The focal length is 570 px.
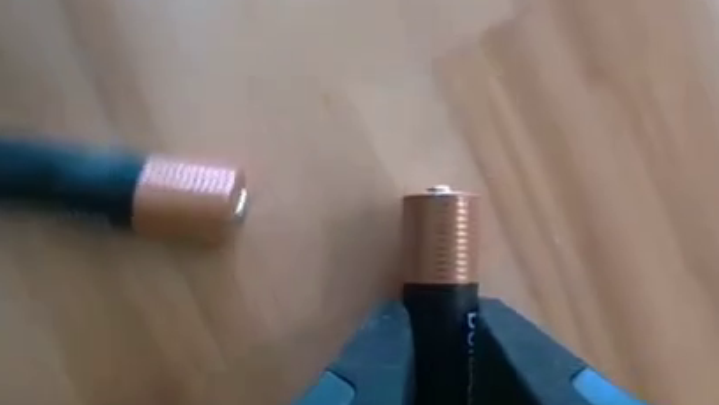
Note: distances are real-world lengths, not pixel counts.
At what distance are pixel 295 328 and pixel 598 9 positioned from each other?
3.33 inches

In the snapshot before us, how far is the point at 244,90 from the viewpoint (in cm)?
10.8

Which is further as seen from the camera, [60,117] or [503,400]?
[60,117]

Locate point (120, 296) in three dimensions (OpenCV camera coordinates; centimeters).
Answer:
(-4.3, 1.7, 10.5)

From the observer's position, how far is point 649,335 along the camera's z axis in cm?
10.6

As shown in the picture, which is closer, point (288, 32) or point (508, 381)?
point (508, 381)

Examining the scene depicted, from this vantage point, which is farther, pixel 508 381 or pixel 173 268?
pixel 173 268

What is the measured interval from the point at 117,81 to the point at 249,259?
4.1 centimetres

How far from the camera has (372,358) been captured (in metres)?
0.078

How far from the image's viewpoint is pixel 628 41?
0.363 feet

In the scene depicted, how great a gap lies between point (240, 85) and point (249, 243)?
2.9 centimetres

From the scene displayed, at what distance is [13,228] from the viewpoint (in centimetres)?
10.5

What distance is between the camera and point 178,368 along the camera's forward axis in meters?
0.104

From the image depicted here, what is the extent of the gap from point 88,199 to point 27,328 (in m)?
0.026

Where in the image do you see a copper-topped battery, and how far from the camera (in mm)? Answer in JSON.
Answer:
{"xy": [441, 275], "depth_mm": 96}

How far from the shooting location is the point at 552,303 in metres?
0.106

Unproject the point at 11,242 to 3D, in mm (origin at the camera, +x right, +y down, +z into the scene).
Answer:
(-62, 7, 104)

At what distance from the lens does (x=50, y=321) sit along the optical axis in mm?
104
